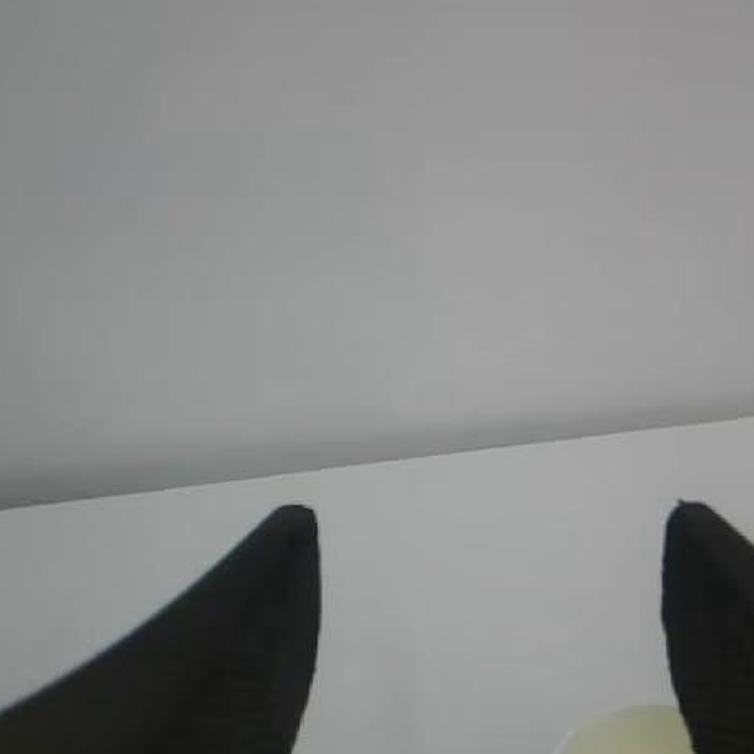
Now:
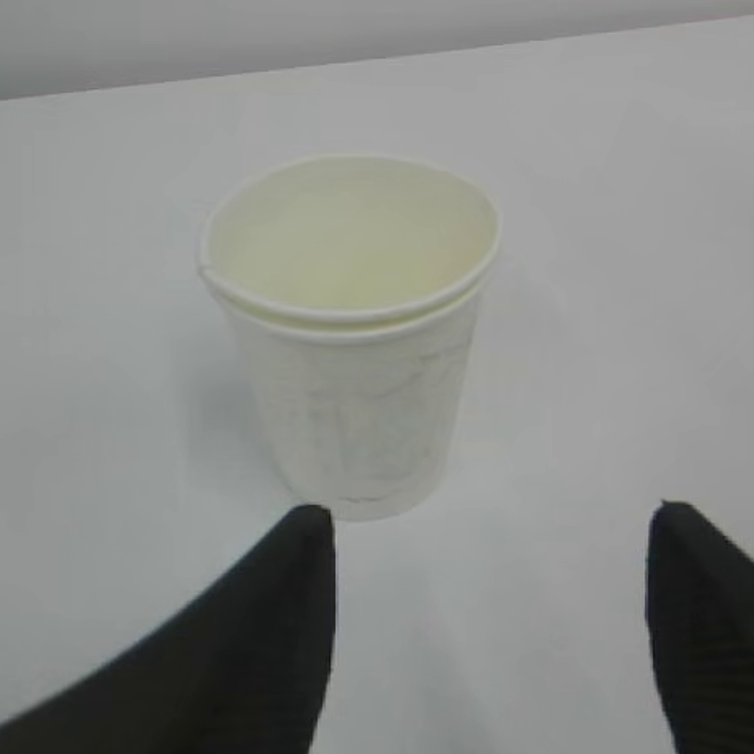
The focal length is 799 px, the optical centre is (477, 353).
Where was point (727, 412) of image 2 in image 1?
out of view
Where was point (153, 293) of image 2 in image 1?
[445, 709]
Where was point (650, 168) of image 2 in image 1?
out of view
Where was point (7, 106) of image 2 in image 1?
[334, 476]
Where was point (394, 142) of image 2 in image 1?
[647, 538]
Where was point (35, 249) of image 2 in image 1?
[354, 644]
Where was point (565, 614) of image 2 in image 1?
out of view
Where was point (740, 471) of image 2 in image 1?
out of view
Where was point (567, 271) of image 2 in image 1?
out of view
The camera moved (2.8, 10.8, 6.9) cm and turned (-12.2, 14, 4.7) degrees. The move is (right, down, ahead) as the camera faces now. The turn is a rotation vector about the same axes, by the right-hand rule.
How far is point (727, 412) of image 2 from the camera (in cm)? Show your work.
In image 1: out of view, so can't triangulate
Depth by eye ≈ 27.9 cm
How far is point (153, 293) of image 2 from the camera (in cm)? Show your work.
In image 1: (445, 709)
Lens distortion: small
Corrected for the turn = (445, 709) rotated by (12.2, -14, -4.7) degrees = (274, 537)
Disparity in y = 537 - 293 = 244 px
Pixels from centre = 537 - 353 = 184 px
Depth = (focal length · move down - pixels from centre · move ahead) / disparity = (799 · 10.8 - 184 · 6.9) / 244 = (8629.2 - 1269.6) / 244 = 7359.6 / 244 = 30.2 cm
